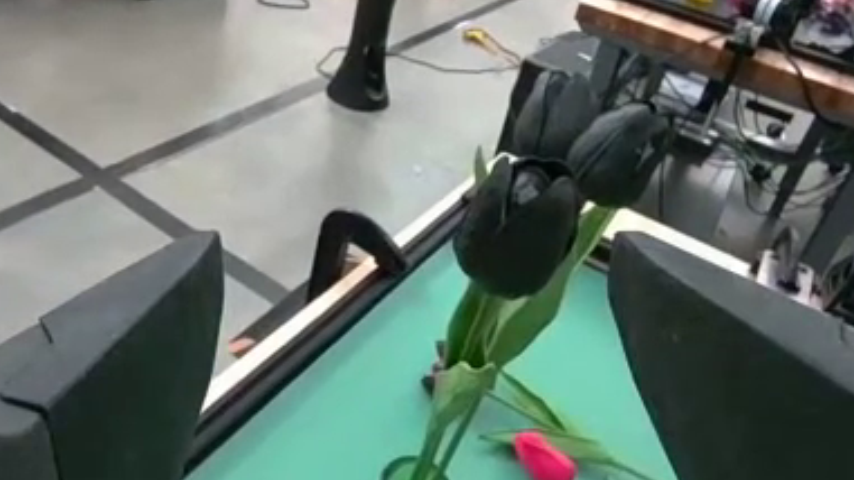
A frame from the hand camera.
The width across the near-black tulip at <516, 234> works out to 1.3 inches.
The depth of the near-black tulip at <516, 234> is 8.6 inches.
The longest side of the near-black tulip at <516, 234> is approximately 1.8 inches.
